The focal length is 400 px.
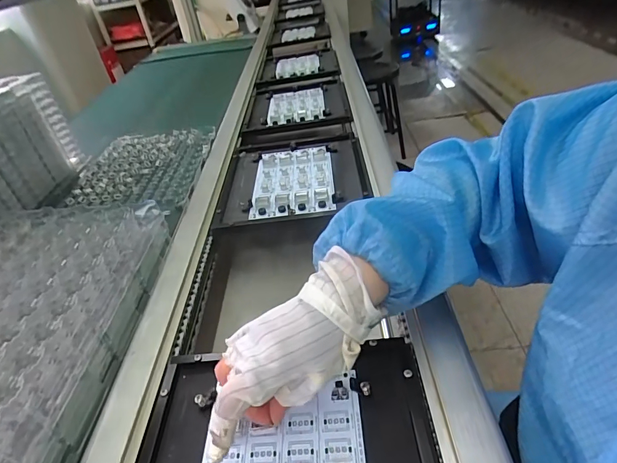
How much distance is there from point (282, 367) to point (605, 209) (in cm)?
22.5

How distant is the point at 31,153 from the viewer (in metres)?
0.65

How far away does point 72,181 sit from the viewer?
69.9 centimetres

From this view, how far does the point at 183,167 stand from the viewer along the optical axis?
27.25 inches

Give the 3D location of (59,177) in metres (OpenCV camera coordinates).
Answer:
(-0.446, -0.097, 0.704)

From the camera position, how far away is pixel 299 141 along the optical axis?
75.2cm

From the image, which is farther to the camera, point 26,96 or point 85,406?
point 26,96

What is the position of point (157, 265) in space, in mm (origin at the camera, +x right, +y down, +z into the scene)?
(-192, 43, 500)

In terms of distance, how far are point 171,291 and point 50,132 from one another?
448 millimetres

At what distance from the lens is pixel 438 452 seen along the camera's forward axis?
31.2 cm

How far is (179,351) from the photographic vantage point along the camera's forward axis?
419mm

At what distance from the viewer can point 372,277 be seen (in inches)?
12.57

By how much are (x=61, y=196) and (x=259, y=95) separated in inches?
21.78

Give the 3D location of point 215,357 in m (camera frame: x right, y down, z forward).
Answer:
(-0.091, 0.123, 0.386)

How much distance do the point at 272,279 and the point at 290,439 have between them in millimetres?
315

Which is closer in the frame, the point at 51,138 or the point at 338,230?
the point at 338,230

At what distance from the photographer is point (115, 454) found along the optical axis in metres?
0.32

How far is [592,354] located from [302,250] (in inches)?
17.45

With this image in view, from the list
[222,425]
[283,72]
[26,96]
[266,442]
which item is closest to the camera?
[222,425]

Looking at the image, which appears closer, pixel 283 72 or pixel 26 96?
pixel 26 96

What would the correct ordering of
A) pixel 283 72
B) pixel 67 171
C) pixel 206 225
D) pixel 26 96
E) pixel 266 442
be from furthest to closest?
pixel 283 72
pixel 67 171
pixel 26 96
pixel 206 225
pixel 266 442

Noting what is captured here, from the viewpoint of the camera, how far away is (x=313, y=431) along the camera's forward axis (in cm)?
32.7

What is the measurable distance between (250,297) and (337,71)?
0.76 meters
